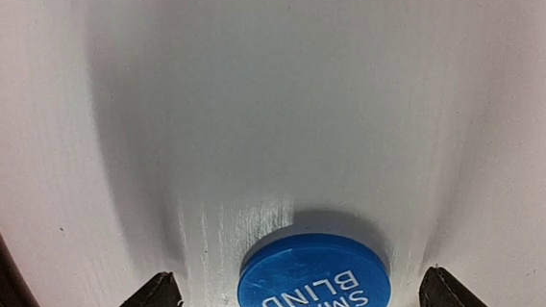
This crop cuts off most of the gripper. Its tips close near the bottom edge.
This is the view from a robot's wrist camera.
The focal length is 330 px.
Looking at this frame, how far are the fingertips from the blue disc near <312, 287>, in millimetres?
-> 6 millimetres
